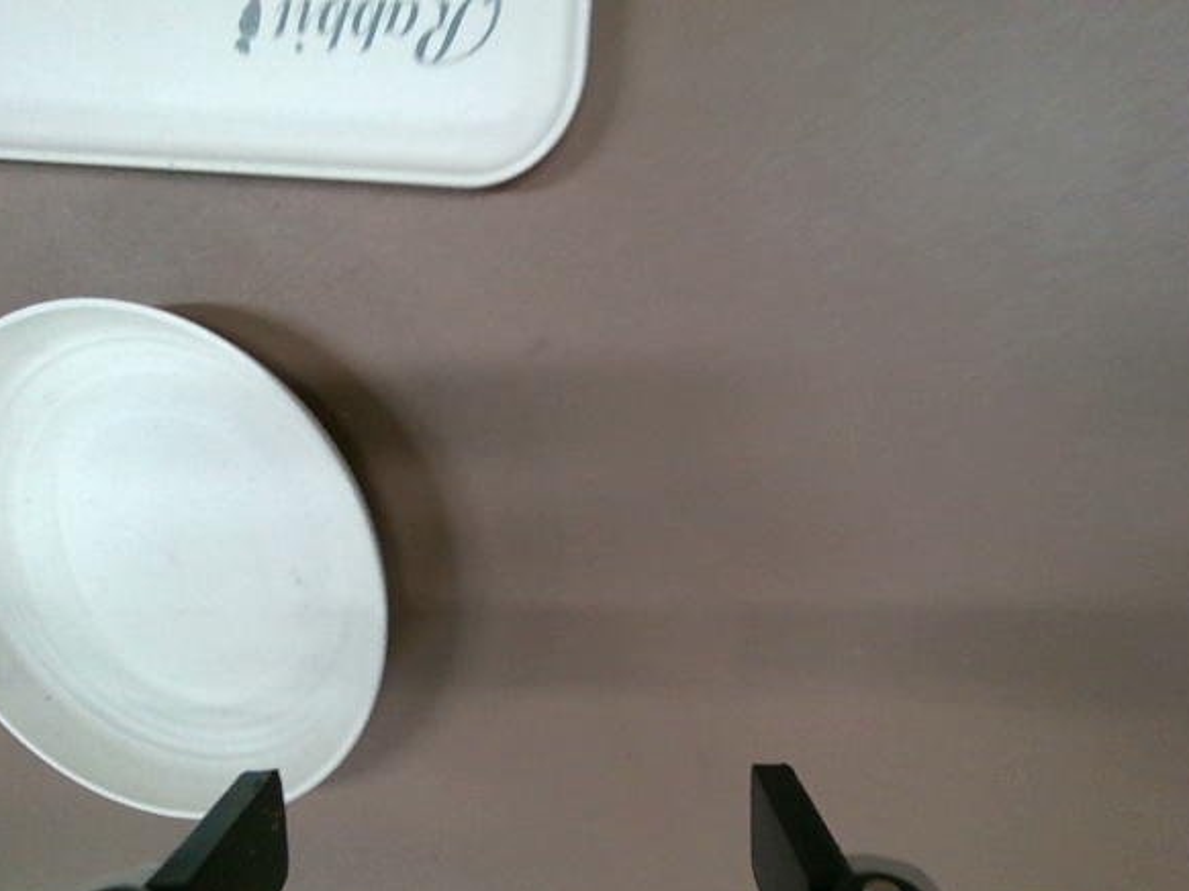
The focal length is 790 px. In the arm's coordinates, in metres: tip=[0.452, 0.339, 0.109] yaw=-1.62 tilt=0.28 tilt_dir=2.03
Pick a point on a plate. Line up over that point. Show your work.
Plate: pixel (148, 552)
Where the gripper would land: (614, 591)
Offset right in the image ≈ -0.182 m
Offset up in the image ≈ 0.003 m
Image right, in the arm's axes = (cos(yaw), sin(yaw)) = (cos(-1.62), sin(-1.62)) = (-0.049, -0.999)
Image up, in the arm's axes = (-sin(yaw), cos(yaw)) = (0.999, -0.049)
Move = offset right × image right + offset up × image up = -0.182 × (-0.049, -0.999) + 0.003 × (0.999, -0.049) = (0.012, 0.182) m
Target = tip + move = (0.452, 0.339) + (0.012, 0.182) = (0.464, 0.521) m
Distance to move = √(0.012² + 0.182²) = 0.182 m
Lined up before moving (within 0.02 m)? 0.182 ≥ 0.02, so no
